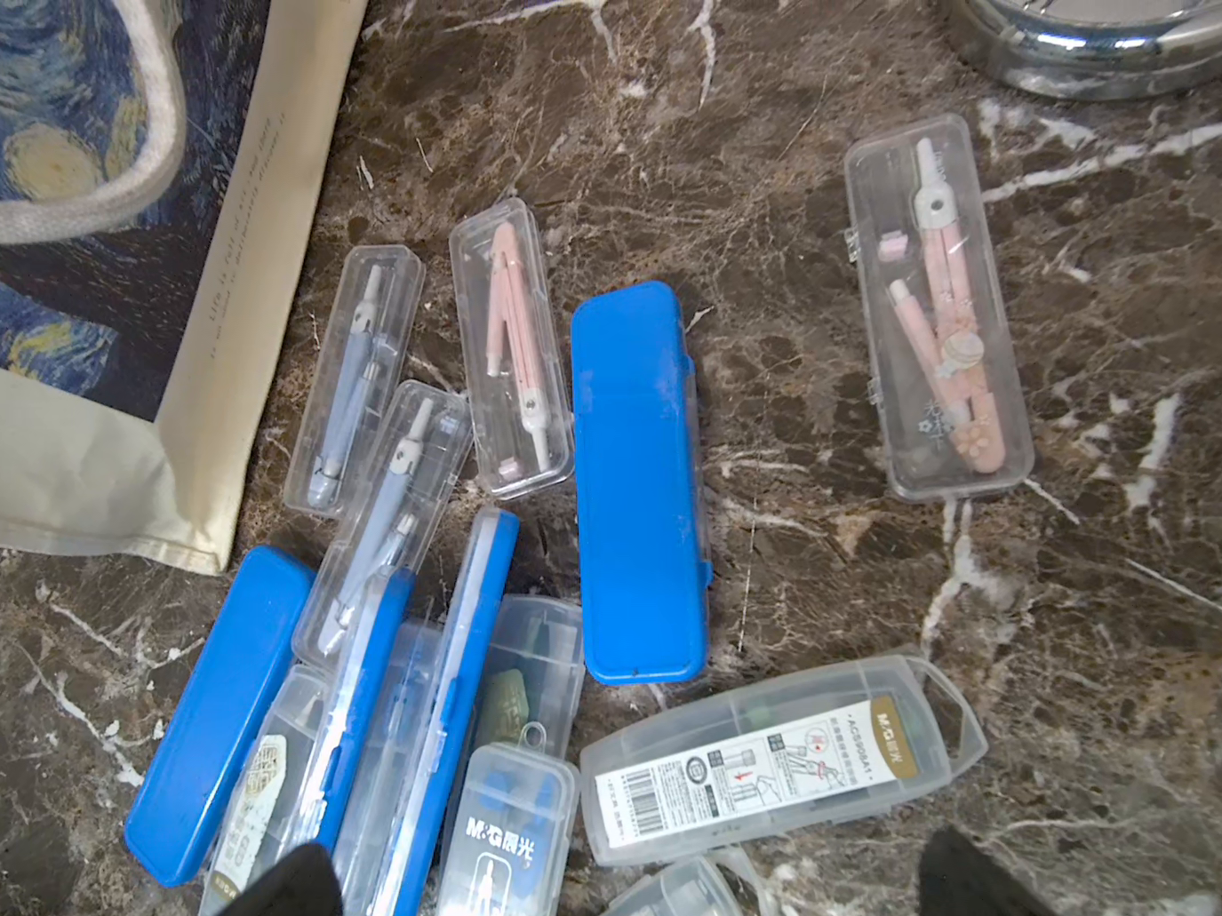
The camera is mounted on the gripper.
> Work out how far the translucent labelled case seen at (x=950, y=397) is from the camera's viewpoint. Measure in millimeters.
about 212 mm
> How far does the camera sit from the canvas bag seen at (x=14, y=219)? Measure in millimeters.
about 190 mm
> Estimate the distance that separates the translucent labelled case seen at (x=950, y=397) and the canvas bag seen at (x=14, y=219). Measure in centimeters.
about 31.5 cm
